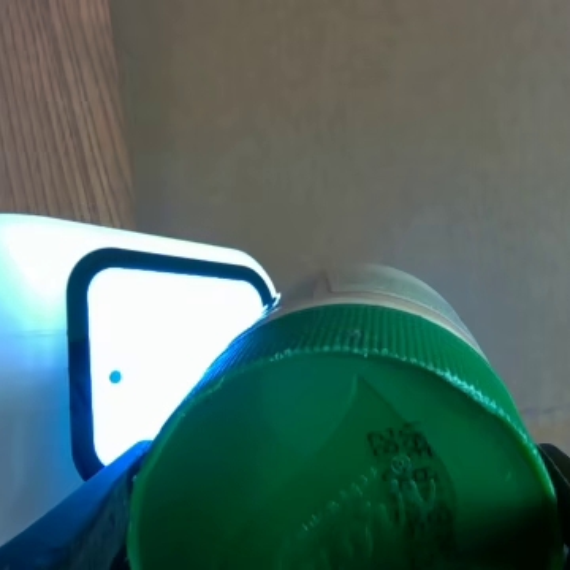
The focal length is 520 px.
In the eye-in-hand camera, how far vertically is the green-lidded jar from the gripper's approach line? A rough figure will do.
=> 2cm up
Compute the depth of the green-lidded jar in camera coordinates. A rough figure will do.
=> 7cm
